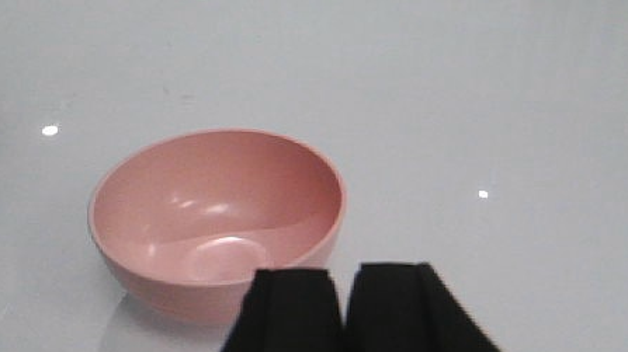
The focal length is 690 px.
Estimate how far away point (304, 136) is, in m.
0.53
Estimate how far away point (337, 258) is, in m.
0.41
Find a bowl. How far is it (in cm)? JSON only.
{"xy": [205, 209], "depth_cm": 40.5}
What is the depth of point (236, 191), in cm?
41.2
